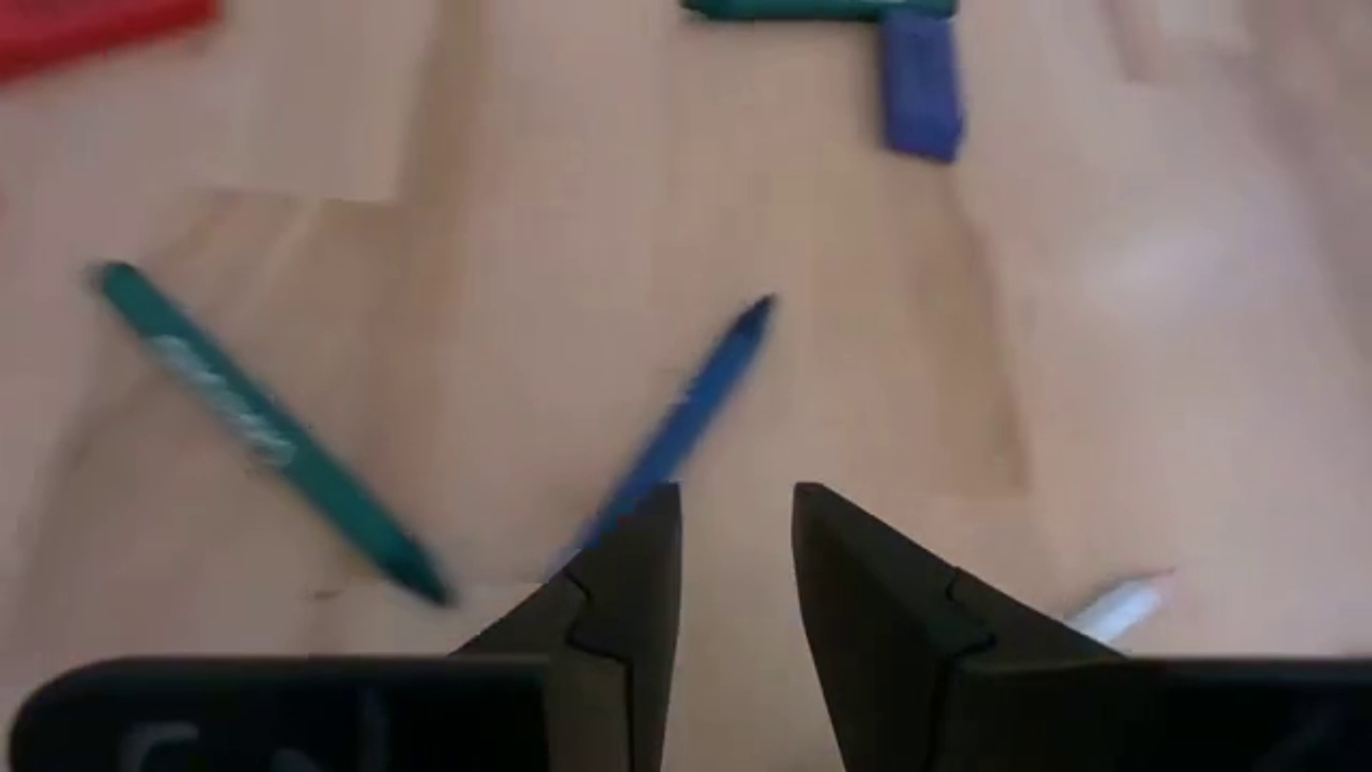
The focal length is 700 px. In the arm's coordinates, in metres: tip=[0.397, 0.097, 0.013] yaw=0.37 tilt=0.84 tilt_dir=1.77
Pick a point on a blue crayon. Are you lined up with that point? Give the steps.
Blue crayon: pixel (676, 429)
Spot straight below the gripper: (712, 546)
Gap right in the image ≈ -0.008 m
Gap up in the image ≈ 0.021 m
Image right, in the arm's axes = (cos(yaw), sin(yaw)) = (cos(0.37), sin(0.37)) = (0.932, 0.362)
Image up, in the arm's axes = (-sin(yaw), cos(yaw)) = (-0.362, 0.932)
Move = gap right · image right + gap up · image up = -0.008 · (0.932, 0.362) + 0.021 · (-0.362, 0.932) = (-0.015, 0.017) m
New position = tip + move = (0.397, 0.097) + (-0.015, 0.017) = (0.382, 0.114) m
Length of the move = √((-0.015)² + 0.017²) = 0.023 m
Lined up (within 0.02 m)? 0.023 ≥ 0.02, so no
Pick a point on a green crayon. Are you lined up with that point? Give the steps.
Green crayon: pixel (271, 429)
Spot straight below the gripper: (712, 546)
Gap right in the image ≈ -0.079 m
Gap up in the image ≈ 0.015 m
Image right, in the arm's axes = (cos(yaw), sin(yaw)) = (cos(0.37), sin(0.37)) = (0.932, 0.362)
Image up, in the arm's axes = (-sin(yaw), cos(yaw)) = (-0.362, 0.932)
Move = gap right · image right + gap up · image up = -0.079 · (0.932, 0.362) + 0.015 · (-0.362, 0.932) = (-0.079, -0.015) m
New position = tip + move = (0.397, 0.097) + (-0.079, -0.015) = (0.318, 0.082) m
Length of the move = √((-0.079)² + (-0.015)²) = 0.080 m
Lined up (within 0.02 m)? 0.080 ≥ 0.02, so no
